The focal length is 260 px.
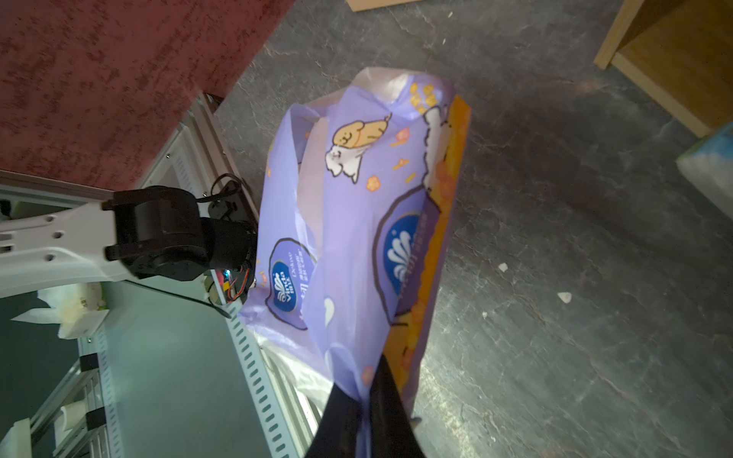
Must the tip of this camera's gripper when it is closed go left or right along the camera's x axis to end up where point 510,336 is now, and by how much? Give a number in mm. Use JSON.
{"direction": "right", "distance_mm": 129}

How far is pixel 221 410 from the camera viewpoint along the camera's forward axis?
364mm

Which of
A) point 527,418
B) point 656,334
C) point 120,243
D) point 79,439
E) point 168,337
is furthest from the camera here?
point 79,439

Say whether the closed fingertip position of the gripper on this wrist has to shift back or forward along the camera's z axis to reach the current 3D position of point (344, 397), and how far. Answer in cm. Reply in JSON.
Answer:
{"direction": "back", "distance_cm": 2.4}

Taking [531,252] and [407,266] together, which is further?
[531,252]

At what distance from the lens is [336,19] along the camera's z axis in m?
0.36

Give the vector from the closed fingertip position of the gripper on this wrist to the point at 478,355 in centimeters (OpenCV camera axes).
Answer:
(10.5, 6.1, 13.8)

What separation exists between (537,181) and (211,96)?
22.39 inches

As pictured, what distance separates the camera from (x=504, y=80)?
0.823 ft

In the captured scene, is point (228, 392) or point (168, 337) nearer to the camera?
point (228, 392)

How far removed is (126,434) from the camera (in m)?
0.46

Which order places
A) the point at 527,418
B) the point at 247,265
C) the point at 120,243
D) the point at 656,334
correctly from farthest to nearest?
the point at 247,265
the point at 120,243
the point at 527,418
the point at 656,334

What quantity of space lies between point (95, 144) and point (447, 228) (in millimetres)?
649

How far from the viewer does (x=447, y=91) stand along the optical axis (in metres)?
0.09

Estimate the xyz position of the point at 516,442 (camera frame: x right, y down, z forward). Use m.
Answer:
(0.129, 0.169, 0.213)

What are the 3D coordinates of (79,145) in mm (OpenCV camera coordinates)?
(-500, -130, 454)

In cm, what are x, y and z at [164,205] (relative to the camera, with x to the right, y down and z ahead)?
(-19.9, -1.7, 25.9)

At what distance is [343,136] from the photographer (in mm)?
102

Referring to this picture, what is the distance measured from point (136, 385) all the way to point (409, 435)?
2.059 ft

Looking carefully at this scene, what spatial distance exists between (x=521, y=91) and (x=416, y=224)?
0.24 meters

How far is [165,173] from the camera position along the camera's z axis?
1.679ft

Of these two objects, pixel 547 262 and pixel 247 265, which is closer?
pixel 547 262

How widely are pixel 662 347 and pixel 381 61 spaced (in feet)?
1.17

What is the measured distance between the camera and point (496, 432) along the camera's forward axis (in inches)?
8.66

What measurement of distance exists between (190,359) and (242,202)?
24.9 centimetres

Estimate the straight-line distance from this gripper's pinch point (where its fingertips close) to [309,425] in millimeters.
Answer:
274

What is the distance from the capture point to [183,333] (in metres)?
0.42
